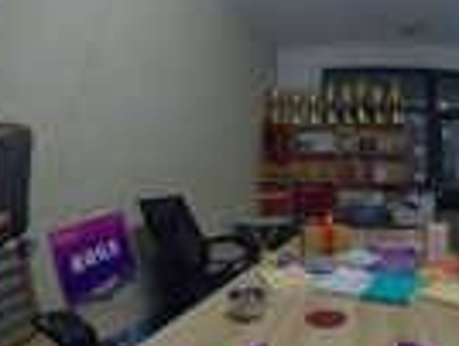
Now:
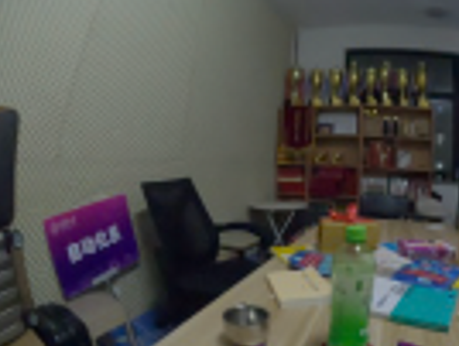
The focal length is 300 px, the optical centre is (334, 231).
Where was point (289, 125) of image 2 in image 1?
[270, 144]
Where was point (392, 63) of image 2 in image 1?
[367, 80]
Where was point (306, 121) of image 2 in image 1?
[286, 140]
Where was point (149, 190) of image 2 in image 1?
[144, 205]
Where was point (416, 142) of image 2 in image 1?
[391, 155]
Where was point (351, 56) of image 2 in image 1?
[327, 75]
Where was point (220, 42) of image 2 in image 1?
[205, 66]
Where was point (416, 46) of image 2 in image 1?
[389, 63]
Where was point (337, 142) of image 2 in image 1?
[316, 158]
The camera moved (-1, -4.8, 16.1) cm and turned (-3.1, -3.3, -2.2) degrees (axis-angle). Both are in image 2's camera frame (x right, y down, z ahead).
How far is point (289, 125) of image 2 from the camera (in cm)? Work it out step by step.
In image 1: (270, 144)
Lens distortion: too large to triangulate
Estimated depth ≈ 338.7 cm
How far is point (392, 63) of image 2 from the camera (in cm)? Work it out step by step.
In image 1: (367, 80)
Lens distortion: too large to triangulate
Estimated depth ≈ 329.9 cm
